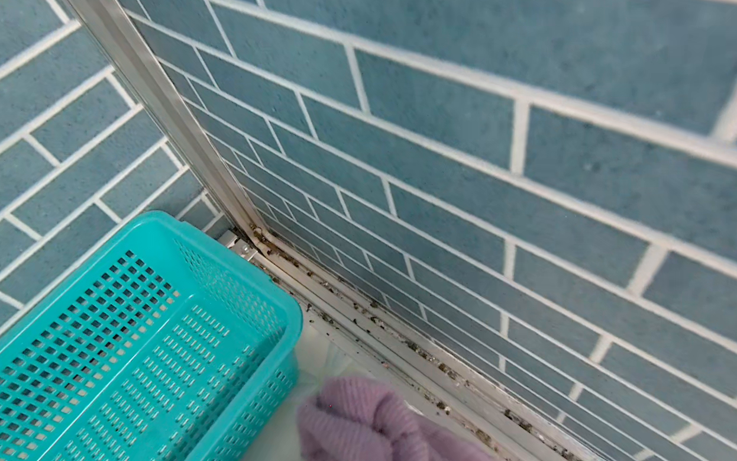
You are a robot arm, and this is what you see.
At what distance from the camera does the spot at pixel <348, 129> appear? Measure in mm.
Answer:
Roughly 257 mm.
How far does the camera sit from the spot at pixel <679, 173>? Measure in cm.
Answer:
Roughly 12.9 cm.
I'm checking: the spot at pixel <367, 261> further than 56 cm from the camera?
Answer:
No.
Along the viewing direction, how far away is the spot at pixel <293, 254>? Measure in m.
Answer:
Roughly 0.565 m.
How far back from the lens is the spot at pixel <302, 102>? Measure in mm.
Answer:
Roughly 275 mm.
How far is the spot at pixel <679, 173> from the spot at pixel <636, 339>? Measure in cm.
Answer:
Roughly 10.6 cm.
